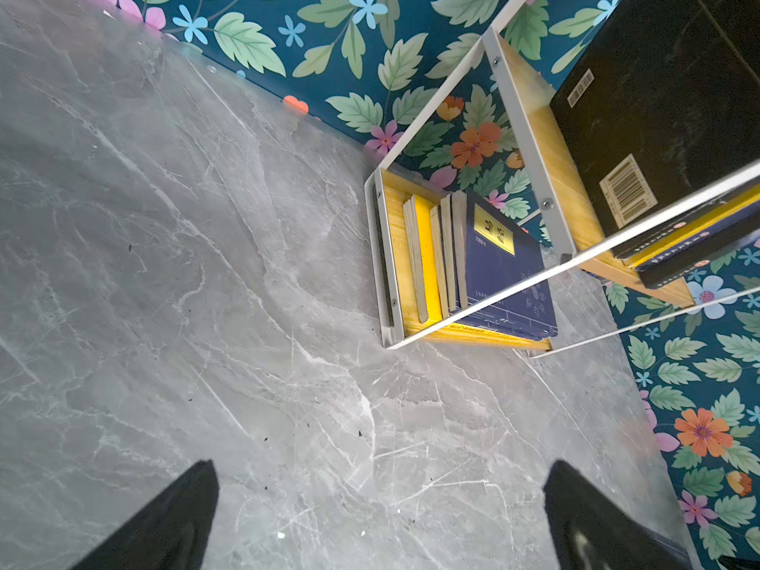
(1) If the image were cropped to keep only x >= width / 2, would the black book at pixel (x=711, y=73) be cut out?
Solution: no
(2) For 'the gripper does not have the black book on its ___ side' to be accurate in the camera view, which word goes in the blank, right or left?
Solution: left
